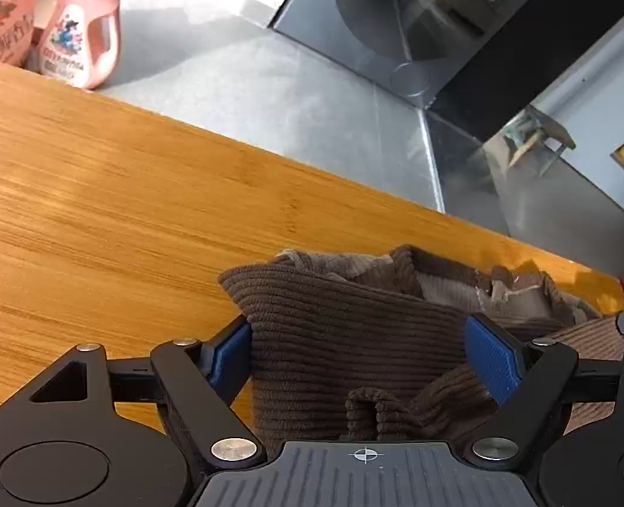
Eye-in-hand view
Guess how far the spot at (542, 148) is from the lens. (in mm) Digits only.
1739
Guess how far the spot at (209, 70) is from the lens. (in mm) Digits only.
1061
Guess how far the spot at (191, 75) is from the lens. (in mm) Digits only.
1023
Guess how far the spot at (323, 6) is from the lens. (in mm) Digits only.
1190
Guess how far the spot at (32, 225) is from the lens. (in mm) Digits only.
141
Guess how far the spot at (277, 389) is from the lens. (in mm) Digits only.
133
